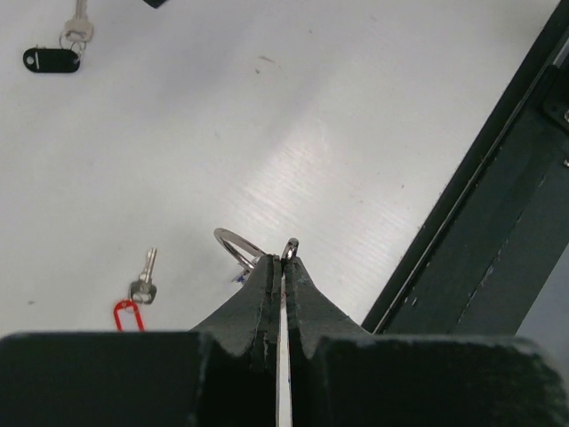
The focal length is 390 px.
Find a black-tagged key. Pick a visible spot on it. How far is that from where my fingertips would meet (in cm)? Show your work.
Where the fingertips would meet: pixel (284, 264), depth: about 14.9 cm
Black-tagged key: pixel (44, 60), depth: about 35.5 cm
Ahead = object depth - fingertip depth = 35.5 - 14.9 = 20.6 cm
Right of the fingertips: about -22.6 cm
Down from the fingertips: about -16.4 cm
Total distance = sqrt(ahead^2 + right^2 + down^2) = sqrt(20.6^2 + (-22.6)^2 + (-16.4)^2) = 34.7 cm
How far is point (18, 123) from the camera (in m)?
0.352
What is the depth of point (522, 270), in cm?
42.5
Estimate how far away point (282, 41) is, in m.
0.397
